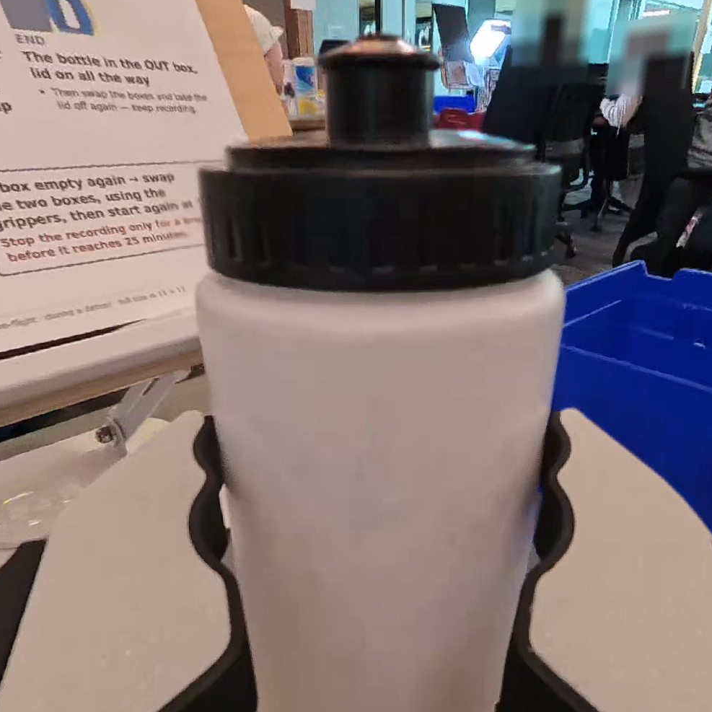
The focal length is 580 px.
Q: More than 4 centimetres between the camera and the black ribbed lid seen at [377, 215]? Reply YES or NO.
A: YES
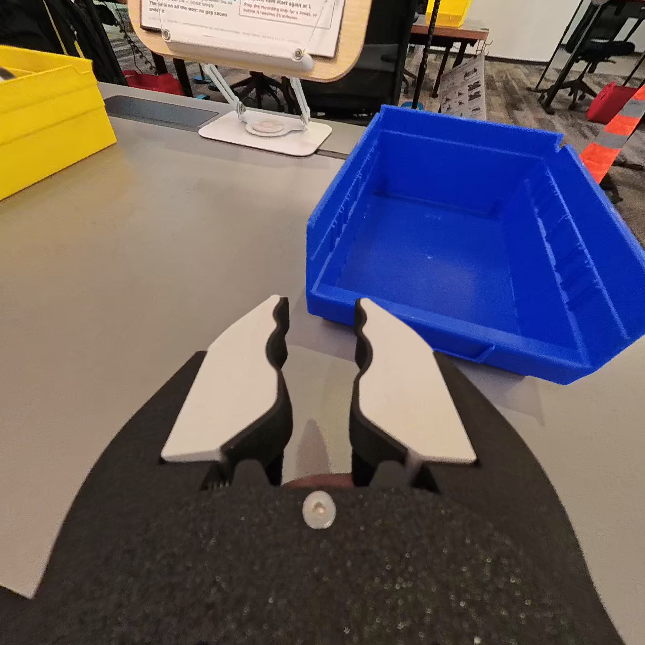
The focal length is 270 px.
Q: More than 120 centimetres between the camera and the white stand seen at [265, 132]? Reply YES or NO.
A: NO
